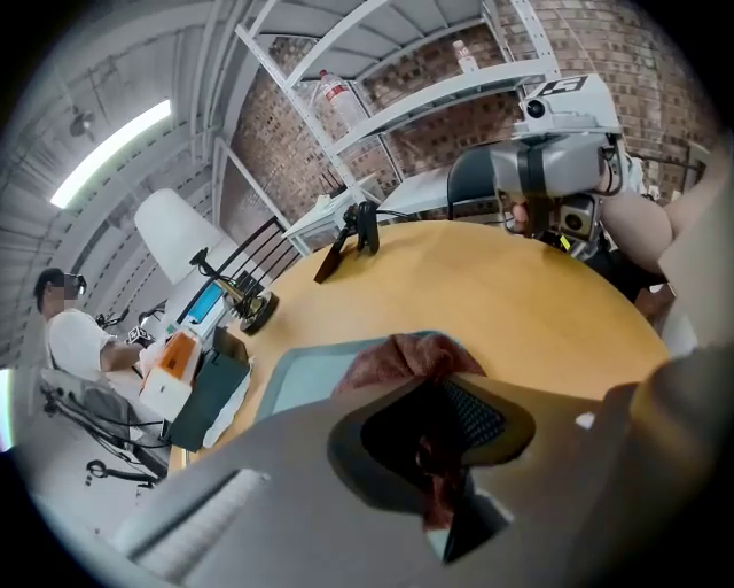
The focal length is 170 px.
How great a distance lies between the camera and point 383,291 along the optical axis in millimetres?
243

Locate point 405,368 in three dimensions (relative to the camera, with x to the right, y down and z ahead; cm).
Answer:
(2.3, 5.1, 11.1)

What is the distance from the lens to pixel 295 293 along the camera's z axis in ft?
1.29

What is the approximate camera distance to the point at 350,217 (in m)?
0.29

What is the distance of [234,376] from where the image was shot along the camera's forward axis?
24.6cm

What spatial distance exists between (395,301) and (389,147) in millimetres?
1384

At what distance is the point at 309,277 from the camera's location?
415 mm

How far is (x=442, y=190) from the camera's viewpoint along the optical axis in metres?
0.75

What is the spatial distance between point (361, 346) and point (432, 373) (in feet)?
0.30

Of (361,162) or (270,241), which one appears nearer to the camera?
(361,162)

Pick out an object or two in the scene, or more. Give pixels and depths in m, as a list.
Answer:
- tray (302, 385): 0.194 m
- cloth (411, 360): 0.111 m

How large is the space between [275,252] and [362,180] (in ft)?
7.39

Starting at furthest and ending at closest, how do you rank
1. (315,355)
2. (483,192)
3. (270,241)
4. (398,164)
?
(270,241)
(398,164)
(483,192)
(315,355)

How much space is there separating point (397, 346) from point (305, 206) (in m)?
2.44

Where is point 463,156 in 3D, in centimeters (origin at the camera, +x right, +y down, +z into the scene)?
(32.5, -47.6, 47.2)

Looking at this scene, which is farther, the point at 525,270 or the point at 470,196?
the point at 470,196

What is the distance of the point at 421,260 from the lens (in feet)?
0.81

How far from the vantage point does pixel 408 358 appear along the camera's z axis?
4.43 inches
